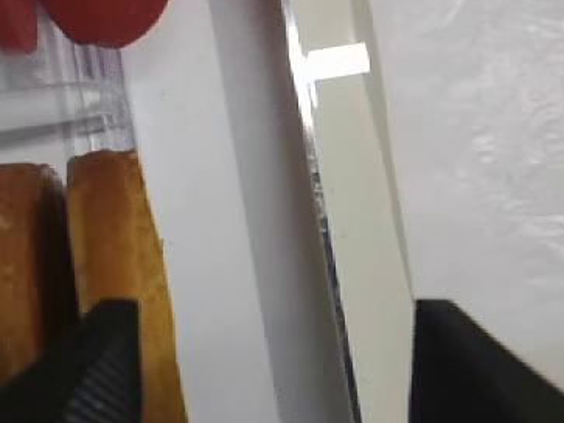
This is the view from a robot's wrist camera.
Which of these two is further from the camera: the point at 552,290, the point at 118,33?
point at 552,290
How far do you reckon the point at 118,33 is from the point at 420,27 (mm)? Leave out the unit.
113
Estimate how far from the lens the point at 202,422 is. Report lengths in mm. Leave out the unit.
263
